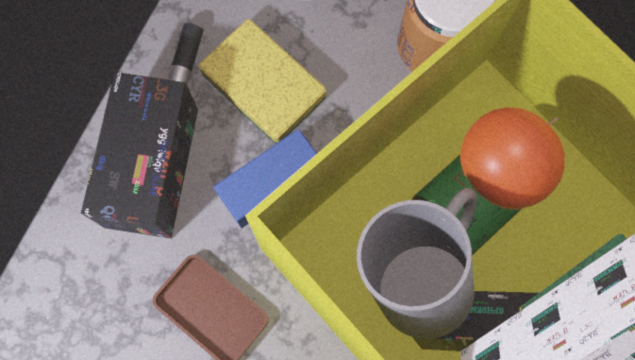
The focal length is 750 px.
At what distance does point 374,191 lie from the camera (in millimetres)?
720

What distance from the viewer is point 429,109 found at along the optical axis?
2.419 ft

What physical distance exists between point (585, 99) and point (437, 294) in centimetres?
21.4

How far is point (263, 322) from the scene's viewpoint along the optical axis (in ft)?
2.23

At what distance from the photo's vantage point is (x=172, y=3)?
76.8 cm

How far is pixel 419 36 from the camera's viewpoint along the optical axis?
0.67 m

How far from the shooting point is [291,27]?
762 millimetres

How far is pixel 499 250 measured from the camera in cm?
70.7

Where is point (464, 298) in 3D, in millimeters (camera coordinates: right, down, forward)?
(112, 90, 570)

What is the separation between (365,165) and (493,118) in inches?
6.68

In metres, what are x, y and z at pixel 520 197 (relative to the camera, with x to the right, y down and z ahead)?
(0.158, 0.014, 0.582)

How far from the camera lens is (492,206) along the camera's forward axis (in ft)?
2.12

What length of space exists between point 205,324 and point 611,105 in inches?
15.97

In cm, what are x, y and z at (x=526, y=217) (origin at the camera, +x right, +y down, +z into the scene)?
(20.0, 3.6, 71.5)

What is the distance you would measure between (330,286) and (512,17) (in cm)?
29.3

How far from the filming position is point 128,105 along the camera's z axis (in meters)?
0.66

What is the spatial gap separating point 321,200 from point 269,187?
2.05 inches

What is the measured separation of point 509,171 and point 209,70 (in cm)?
31.1
